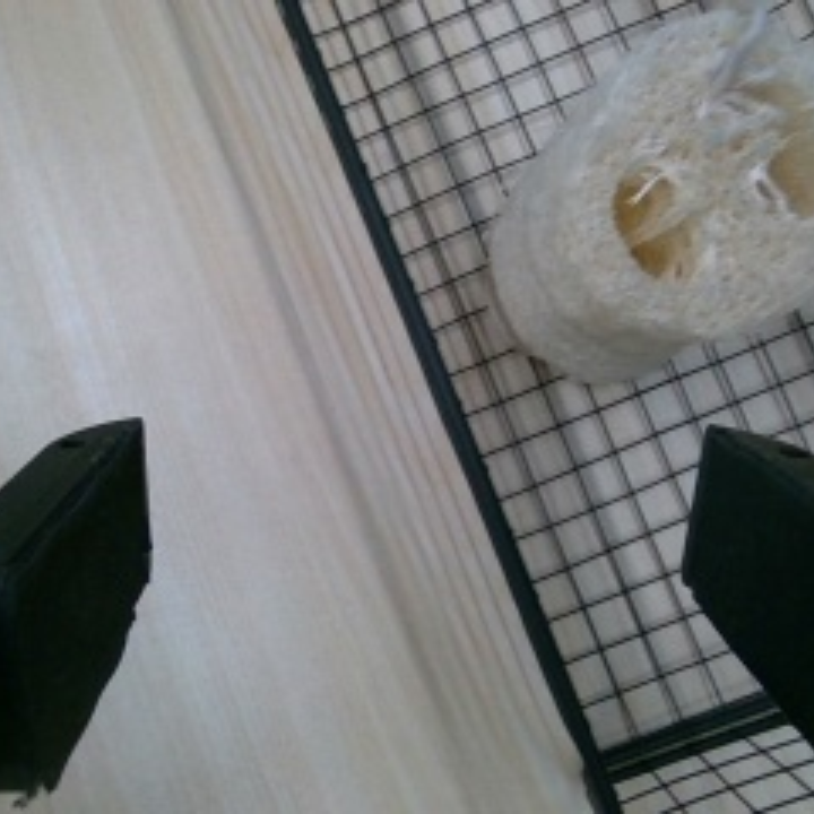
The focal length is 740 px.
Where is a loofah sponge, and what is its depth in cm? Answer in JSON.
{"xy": [676, 225], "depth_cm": 14.7}
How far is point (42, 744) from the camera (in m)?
0.069
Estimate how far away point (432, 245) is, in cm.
22.7
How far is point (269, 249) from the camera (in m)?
0.233
